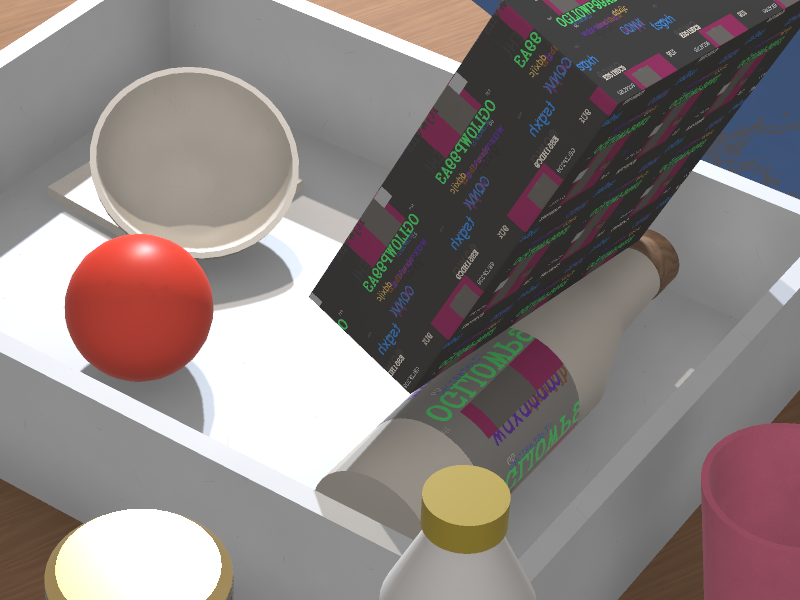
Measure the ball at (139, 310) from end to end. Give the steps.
True size ≈ 6.6 cm
Edges: (139, 234), (139, 381)
Size in pixels = 381 − 234 = 147 px
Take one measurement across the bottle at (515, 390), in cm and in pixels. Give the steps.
True size ≈ 5.4 cm
Edges: (477, 350), (562, 440)
Size in pixels = √((562 − 477)² + (440 − 350)²) = 124 px
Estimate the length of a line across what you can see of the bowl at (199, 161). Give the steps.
True size ≈ 10.0 cm
Edges: (97, 124), (293, 196)
Size in pixels = √((293 − 97)² + (196 − 124)²) = 209 px
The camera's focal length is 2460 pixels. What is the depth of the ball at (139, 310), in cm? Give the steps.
Distance from the camera = focal length × true size / size in pixels = 2460 × 6.6 / 147 = 110.4 cm
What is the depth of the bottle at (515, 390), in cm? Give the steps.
Distance from the camera = focal length × true size / size in pixels = 2460 × 5.4 / 124 = 107.1 cm
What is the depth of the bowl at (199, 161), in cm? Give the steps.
Distance from the camera = focal length × true size / size in pixels = 2460 × 10.0 / 209 = 117.7 cm
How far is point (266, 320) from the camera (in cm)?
116.0
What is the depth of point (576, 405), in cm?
106.7
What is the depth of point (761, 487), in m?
1.01
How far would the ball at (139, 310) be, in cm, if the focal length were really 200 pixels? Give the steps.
Distance from the camera = focal length × true size / size in pixels = 200 × 6.6 / 147 = 9.0 cm
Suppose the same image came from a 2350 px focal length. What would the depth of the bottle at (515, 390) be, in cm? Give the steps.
Distance from the camera = focal length × true size / size in pixels = 2350 × 5.4 / 124 = 102.3 cm
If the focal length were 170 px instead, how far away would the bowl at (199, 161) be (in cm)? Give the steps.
Distance from the camera = focal length × true size / size in pixels = 170 × 10.0 / 209 = 8.1 cm
